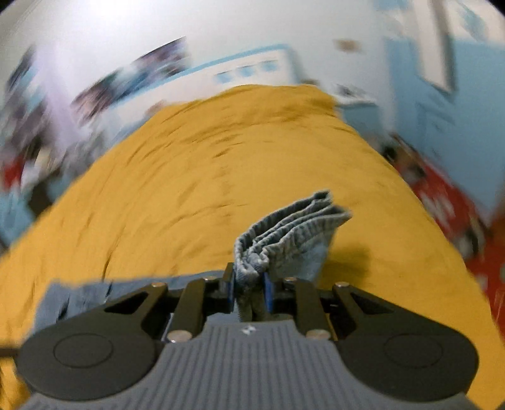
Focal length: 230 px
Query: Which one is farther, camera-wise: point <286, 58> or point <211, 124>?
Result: point <286, 58>
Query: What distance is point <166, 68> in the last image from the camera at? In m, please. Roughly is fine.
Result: 1.5
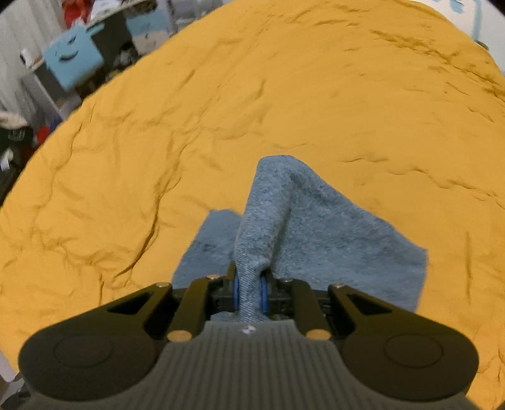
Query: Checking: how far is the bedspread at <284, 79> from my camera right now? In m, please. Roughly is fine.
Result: 0.5
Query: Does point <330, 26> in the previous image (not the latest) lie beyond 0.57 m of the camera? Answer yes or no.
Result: yes
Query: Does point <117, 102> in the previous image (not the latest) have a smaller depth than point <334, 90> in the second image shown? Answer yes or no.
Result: no
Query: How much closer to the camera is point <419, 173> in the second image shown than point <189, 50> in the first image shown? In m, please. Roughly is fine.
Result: 1.0
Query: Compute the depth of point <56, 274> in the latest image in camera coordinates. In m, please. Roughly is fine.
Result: 0.3
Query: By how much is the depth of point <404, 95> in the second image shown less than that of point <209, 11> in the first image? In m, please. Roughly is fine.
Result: 0.8
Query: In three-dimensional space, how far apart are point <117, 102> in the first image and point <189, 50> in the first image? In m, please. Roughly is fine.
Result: 0.8
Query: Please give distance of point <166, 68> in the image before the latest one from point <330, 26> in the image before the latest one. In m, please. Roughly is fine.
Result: 1.3
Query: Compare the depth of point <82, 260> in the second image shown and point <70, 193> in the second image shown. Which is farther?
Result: point <70, 193> in the second image shown
